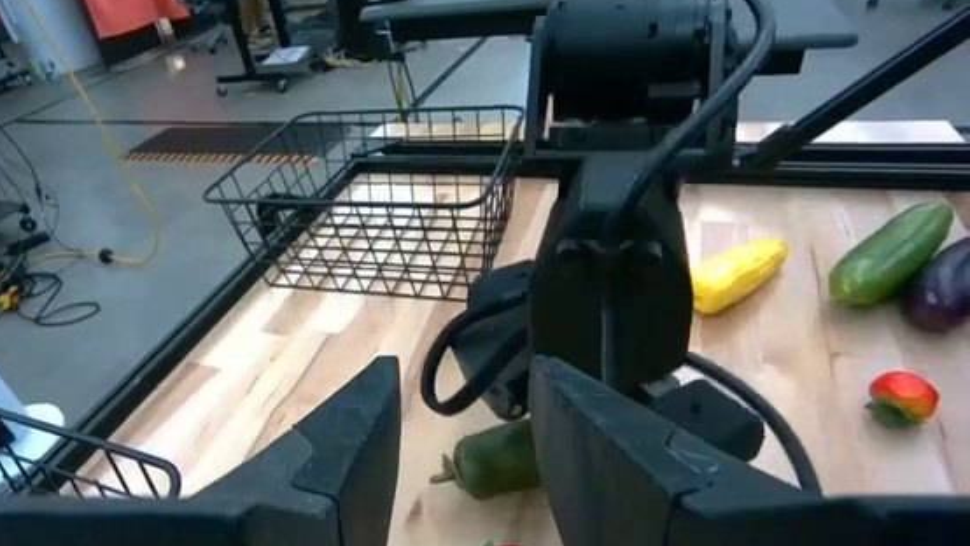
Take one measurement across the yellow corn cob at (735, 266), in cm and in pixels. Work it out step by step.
Real size ~ 3.9 cm
Edges: (727, 251), (750, 293)
Size in the image = sqrt((750 - 727)**2 + (293 - 251)**2) = 48 px
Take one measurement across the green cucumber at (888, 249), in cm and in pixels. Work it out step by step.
Real size ~ 4.4 cm
Edges: (872, 233), (913, 274)
Size in the image = sqrt((913 - 872)**2 + (274 - 233)**2) = 58 px
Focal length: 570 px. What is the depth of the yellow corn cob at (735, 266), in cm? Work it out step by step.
Distance from the camera = focal length * real size / size in the image = 570 * 3.9 / 48 = 46.3 cm
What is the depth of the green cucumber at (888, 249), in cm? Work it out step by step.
Distance from the camera = focal length * real size / size in the image = 570 * 4.4 / 58 = 43.2 cm
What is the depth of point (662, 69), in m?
0.23
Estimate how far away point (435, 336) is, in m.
0.51
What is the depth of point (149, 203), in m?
2.94
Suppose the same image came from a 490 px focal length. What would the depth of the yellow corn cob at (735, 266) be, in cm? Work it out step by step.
Distance from the camera = focal length * real size / size in the image = 490 * 3.9 / 48 = 39.8 cm
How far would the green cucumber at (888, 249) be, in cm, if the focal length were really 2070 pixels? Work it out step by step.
Distance from the camera = focal length * real size / size in the image = 2070 * 4.4 / 58 = 157.0 cm
